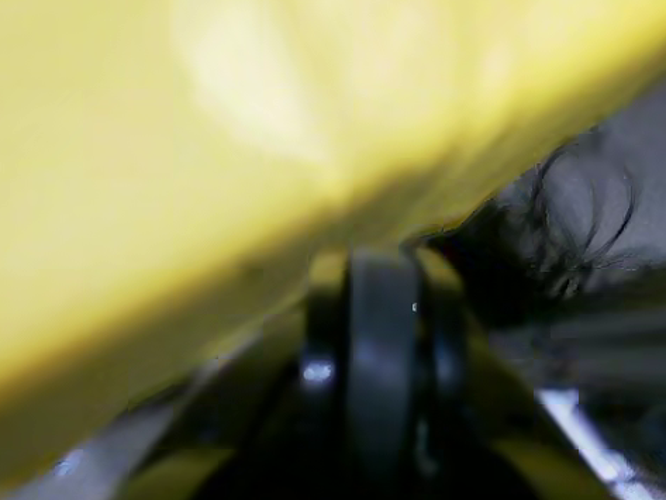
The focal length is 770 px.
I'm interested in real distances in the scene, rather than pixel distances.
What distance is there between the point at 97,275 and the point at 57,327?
0.050 ft

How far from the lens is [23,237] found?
0.168m

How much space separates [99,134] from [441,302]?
10.2 cm

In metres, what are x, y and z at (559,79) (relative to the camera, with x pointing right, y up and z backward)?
(0.051, 0.038, -0.175)

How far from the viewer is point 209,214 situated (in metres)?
0.173

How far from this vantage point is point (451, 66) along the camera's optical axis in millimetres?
172

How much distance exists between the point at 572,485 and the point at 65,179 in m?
0.131

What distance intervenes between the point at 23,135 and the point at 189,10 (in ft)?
0.146

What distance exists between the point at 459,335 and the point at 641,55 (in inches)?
4.51

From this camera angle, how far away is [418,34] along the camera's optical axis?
172mm

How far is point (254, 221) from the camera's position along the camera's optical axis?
17.4 centimetres

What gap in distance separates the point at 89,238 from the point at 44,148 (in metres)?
0.021

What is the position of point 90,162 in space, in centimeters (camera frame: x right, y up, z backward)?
(-5.2, 1.8, -17.0)

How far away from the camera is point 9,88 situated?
17.1cm

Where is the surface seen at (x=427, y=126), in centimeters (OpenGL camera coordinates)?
(2.1, 2.7, -17.3)

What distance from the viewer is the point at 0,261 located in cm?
16.7

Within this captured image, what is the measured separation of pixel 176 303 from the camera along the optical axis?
0.182m

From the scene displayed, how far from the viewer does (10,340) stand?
0.560 ft
